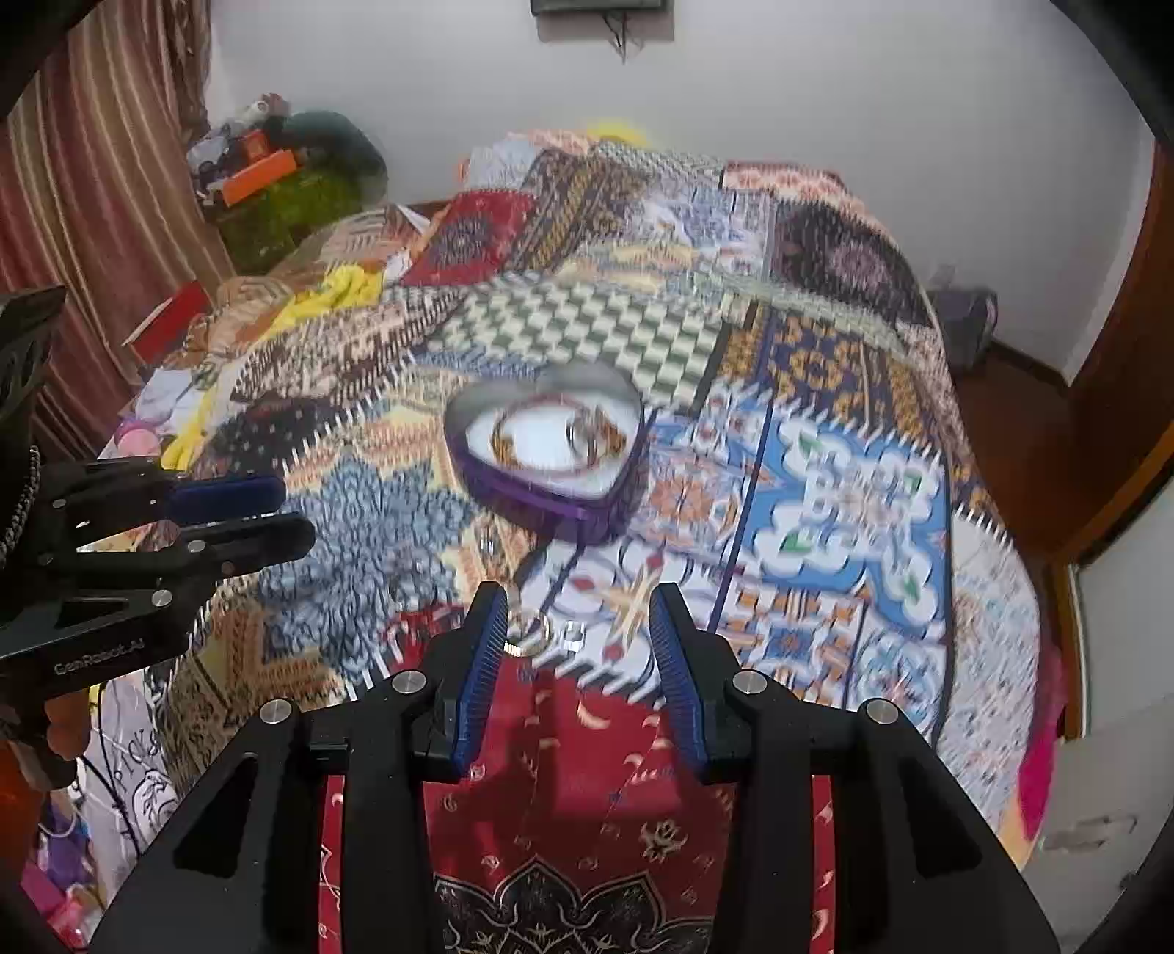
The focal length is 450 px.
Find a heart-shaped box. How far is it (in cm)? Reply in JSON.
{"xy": [588, 508], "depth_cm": 18.9}
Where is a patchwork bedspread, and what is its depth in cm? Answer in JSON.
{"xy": [817, 508], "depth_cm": 21.5}
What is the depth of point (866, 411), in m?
0.26
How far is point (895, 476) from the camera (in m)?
0.22
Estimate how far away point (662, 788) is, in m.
0.12
